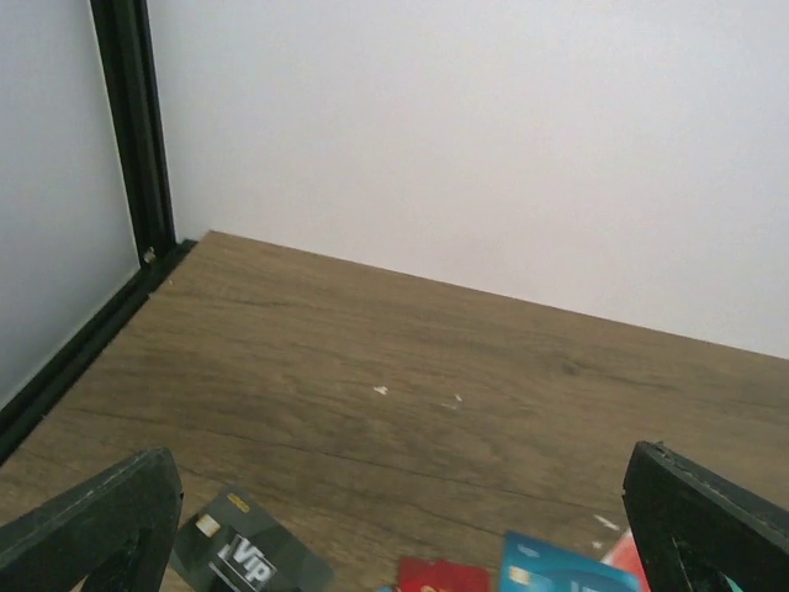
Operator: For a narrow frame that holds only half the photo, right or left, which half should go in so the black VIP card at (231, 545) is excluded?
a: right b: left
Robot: a
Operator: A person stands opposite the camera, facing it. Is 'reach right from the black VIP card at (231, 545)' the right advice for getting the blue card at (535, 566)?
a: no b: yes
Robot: a
